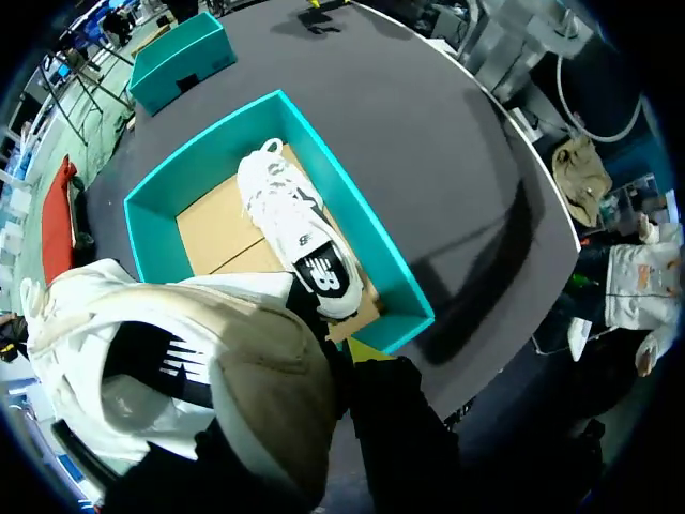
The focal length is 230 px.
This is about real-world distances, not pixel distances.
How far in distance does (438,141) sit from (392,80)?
208mm

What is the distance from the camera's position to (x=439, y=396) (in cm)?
34.4

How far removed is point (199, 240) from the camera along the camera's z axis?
1.182 ft

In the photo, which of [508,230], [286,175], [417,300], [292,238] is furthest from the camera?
[508,230]

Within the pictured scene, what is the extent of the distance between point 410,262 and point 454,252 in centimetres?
9.3

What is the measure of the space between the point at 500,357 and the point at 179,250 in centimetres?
67.4

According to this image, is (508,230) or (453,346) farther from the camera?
(508,230)

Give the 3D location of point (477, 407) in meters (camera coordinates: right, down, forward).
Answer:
(0.987, 1.043, 1.068)

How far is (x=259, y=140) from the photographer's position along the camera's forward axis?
0.341 meters

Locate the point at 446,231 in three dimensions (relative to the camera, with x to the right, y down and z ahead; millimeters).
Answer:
(207, -45, 383)

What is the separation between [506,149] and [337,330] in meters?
0.606

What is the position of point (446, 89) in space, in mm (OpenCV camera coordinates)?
(304, -453, 435)

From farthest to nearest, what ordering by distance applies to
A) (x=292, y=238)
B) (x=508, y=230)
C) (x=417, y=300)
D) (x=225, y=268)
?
(x=508, y=230)
(x=225, y=268)
(x=292, y=238)
(x=417, y=300)

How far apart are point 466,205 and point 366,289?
0.867ft

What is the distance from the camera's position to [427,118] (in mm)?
415

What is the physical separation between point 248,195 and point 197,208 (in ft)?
0.521

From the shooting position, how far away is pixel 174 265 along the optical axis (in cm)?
30.7

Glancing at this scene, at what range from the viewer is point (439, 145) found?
407mm

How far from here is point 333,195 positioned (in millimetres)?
307

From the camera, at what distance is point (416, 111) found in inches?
16.39

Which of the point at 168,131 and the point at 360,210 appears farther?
the point at 168,131

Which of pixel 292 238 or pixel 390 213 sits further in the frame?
pixel 390 213

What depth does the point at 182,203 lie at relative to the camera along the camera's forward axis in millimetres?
351
